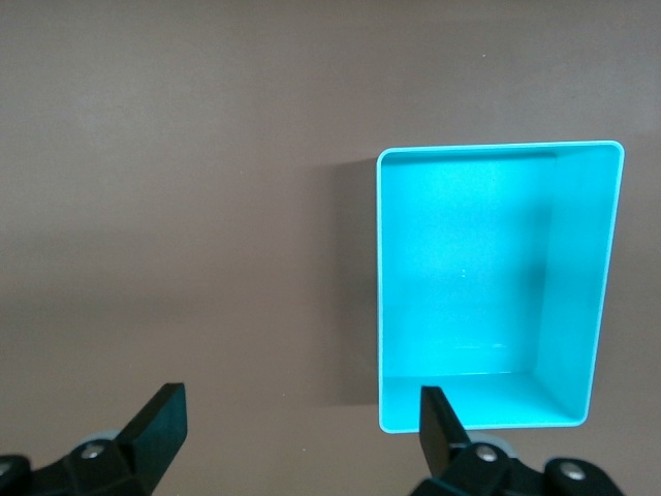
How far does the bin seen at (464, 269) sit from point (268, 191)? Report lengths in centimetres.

26.9 cm.

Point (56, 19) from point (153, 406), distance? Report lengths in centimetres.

51.8 cm.

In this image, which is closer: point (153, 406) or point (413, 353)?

Point (153, 406).

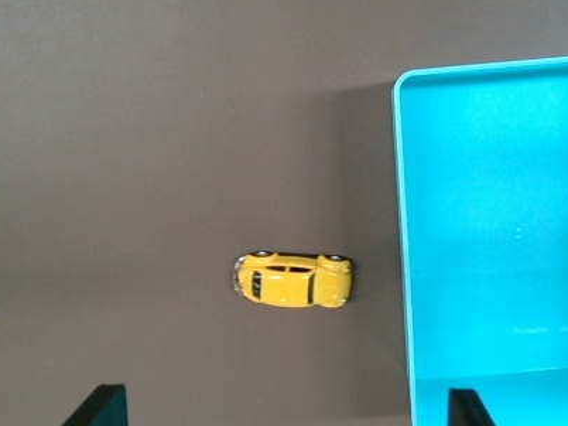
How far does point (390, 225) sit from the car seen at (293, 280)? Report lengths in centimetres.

10.5 cm.

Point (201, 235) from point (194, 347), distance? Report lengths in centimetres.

11.7 cm.

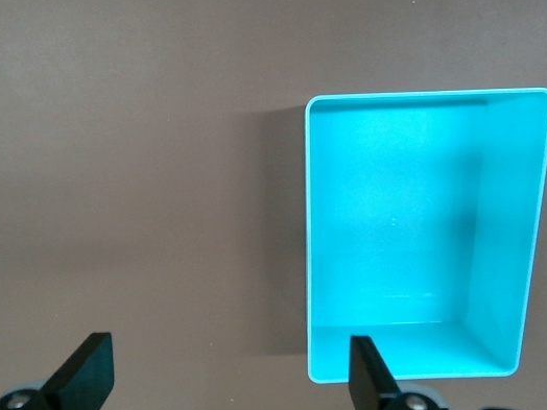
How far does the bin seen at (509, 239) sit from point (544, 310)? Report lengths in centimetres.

16.9 cm.

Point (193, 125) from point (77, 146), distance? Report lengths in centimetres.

14.7 cm.

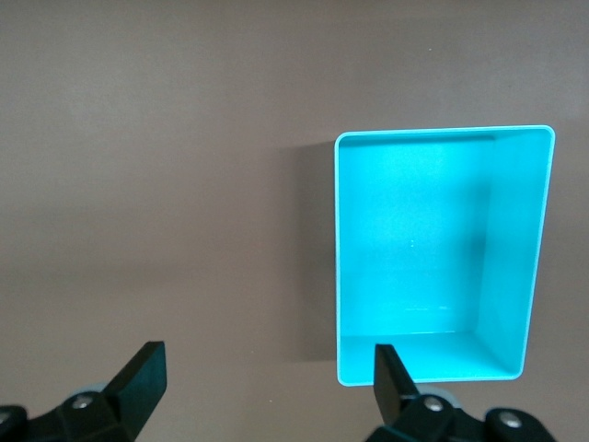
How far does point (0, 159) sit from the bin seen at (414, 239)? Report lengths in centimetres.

59.5 cm.

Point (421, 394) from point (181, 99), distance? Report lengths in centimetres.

46.7 cm.

